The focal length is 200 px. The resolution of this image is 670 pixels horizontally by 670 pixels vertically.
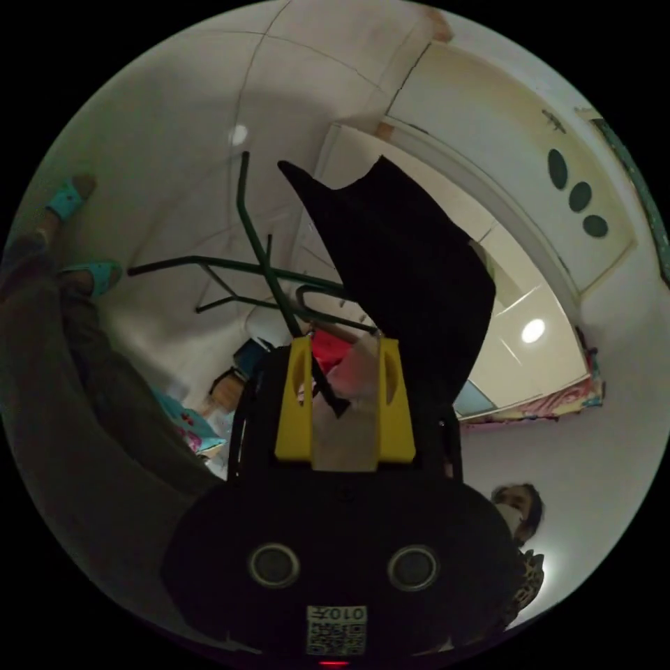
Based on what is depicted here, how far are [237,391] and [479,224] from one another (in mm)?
2816

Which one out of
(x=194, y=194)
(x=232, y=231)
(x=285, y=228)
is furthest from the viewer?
(x=285, y=228)

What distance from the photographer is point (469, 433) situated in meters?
2.626

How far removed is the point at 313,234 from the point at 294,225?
0.607 feet

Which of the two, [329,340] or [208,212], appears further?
[329,340]

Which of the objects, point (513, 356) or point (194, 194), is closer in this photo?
point (194, 194)

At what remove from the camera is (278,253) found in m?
1.692

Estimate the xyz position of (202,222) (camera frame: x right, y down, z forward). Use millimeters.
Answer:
(-719, -639, 780)

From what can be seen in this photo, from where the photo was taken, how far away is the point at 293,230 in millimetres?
1607

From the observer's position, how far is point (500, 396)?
167.8 centimetres

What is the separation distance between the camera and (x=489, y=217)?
807 mm

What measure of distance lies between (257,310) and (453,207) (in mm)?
1966

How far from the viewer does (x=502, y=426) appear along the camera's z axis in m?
2.038

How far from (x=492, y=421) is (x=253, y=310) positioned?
3.432 metres

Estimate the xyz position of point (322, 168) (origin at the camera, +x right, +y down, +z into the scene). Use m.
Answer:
(-0.110, -1.295, 1.110)

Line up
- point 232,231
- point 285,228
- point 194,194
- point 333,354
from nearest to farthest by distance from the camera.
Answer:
1. point 194,194
2. point 232,231
3. point 285,228
4. point 333,354

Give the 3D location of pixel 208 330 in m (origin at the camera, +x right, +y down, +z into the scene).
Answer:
(-1.167, -0.113, 1.544)

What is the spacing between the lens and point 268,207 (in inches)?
44.45

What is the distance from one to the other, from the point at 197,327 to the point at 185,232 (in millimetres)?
880

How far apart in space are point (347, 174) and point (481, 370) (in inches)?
81.93

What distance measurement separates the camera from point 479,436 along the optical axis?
2.482m

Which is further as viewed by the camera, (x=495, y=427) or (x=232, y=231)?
(x=495, y=427)

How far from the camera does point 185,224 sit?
2.269 ft
